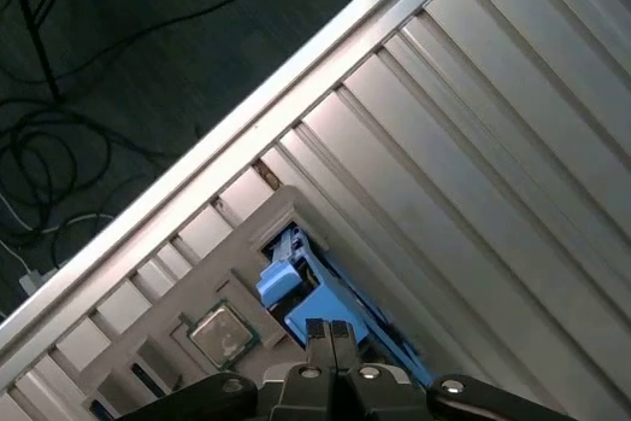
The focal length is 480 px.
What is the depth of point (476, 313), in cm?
34.4
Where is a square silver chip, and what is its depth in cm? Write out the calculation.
Pixel: (222, 337)
Edges: (204, 317), (239, 355)
Apparent span = √((239 − 204)² + (355 − 317)²) = 52 px
Real span ≈ 3.6 cm
Distance = focal length × real span / apparent span = 480 × 3.6 / 52 = 33.2 cm
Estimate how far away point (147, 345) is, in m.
0.325
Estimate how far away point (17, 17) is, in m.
1.159
